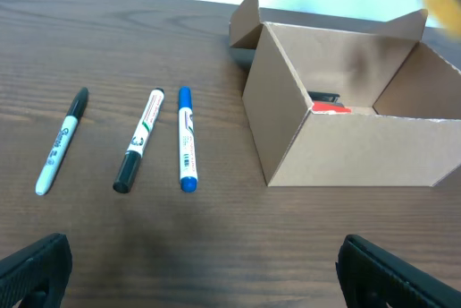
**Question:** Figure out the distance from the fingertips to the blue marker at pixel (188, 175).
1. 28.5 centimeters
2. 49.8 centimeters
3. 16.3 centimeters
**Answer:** 3

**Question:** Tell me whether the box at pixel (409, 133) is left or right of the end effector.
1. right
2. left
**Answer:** 1

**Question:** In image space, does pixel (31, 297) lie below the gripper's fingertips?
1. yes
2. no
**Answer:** 1

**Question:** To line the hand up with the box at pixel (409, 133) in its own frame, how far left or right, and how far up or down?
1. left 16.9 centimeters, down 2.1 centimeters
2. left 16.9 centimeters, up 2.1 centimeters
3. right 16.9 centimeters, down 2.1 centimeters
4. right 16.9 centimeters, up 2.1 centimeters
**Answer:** 3

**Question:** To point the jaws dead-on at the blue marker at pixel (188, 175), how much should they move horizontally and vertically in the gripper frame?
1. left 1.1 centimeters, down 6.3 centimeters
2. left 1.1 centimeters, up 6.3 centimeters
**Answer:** 1

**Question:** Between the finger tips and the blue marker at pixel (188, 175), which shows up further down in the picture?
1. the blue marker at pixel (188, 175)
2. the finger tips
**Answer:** 2

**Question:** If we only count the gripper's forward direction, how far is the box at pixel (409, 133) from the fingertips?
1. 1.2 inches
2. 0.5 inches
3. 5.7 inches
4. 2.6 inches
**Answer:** 3

